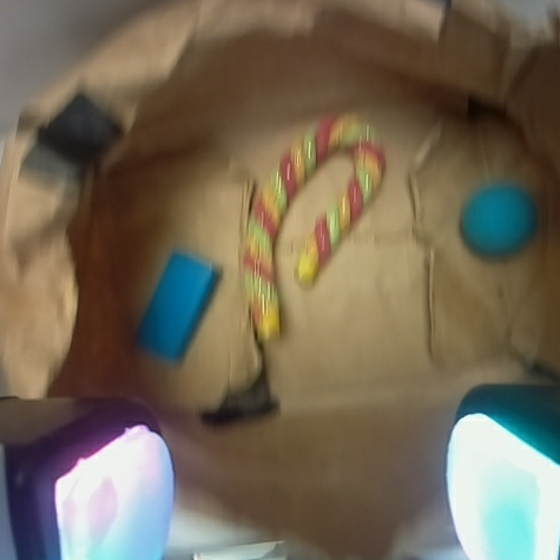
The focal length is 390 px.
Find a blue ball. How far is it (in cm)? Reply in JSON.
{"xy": [499, 217], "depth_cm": 21.4}
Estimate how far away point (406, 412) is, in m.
0.24
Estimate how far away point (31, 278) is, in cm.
14.5
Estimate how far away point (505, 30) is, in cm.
13.2
